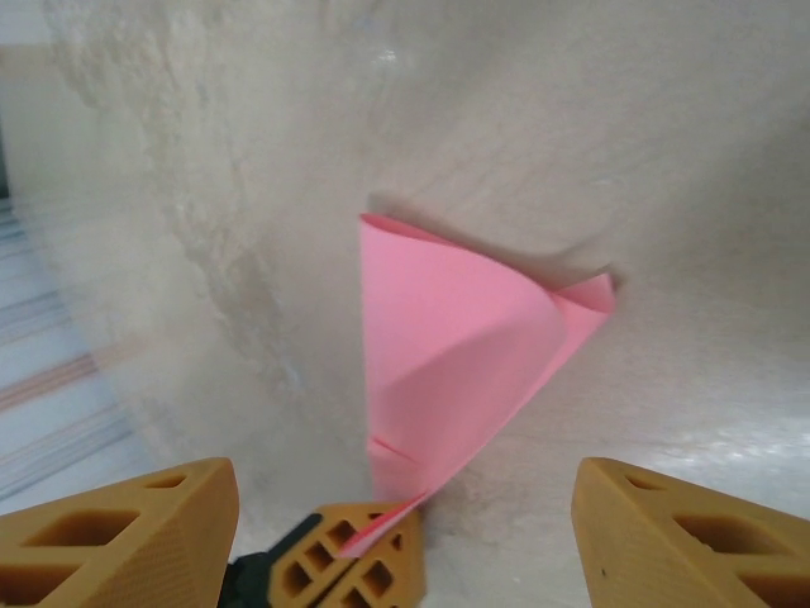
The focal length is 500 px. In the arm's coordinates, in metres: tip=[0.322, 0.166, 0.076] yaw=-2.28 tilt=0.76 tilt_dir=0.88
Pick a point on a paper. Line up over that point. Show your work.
Paper: pixel (456, 355)
Where the gripper would land: (571, 347)
Gap right in the image: about -0.038 m
Gap up in the image: about -0.021 m
Image right, in the arm's axes = (cos(yaw), sin(yaw)) = (cos(-2.28), sin(-2.28)) = (-0.651, -0.759)
Image up, in the arm's axes = (-sin(yaw), cos(yaw)) = (0.759, -0.651)
Move = gap right * image right + gap up * image up = -0.038 * (-0.651, -0.759) + (-0.021) * (0.759, -0.651) = (0.009, 0.043) m
Target = tip + move = (0.322, 0.166) + (0.009, 0.043) = (0.331, 0.209) m
Distance to move = sqrt(0.009^2 + 0.043^2) = 0.044 m
Lined up before the move (within 0.02 m)? 0.044 >= 0.02, so no
